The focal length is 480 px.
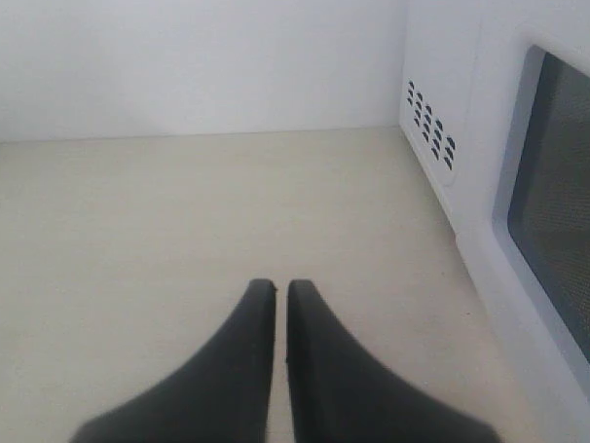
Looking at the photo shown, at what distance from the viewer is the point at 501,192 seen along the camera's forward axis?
33.1 cm

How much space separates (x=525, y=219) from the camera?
31.6cm

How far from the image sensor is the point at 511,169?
32.1 centimetres

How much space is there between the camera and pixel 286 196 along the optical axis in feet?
1.74

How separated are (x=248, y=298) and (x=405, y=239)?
1.224ft

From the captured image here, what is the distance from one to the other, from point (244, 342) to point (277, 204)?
434 millimetres

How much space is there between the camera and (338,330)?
0.301ft

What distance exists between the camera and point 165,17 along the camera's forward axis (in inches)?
22.09

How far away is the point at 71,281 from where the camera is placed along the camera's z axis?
0.43 meters

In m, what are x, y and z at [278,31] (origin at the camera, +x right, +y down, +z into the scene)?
(-0.019, -0.229, 0.571)

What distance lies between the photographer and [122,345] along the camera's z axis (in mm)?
364

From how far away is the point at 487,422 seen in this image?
0.30m

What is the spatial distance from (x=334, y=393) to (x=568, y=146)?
0.815 feet

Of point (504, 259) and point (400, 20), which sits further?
point (400, 20)

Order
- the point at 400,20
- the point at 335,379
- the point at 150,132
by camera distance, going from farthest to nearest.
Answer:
the point at 150,132, the point at 400,20, the point at 335,379

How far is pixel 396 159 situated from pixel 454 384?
323 mm

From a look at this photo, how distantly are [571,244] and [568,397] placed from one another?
0.259 ft

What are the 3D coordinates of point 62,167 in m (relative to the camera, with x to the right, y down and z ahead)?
(-0.296, -0.069, 0.610)

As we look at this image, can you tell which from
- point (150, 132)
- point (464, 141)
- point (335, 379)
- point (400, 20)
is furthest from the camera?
point (150, 132)

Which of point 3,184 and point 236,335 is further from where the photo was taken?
point 3,184

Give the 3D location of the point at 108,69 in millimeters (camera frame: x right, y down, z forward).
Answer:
(-236, -193, 602)

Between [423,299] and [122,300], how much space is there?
0.25 meters
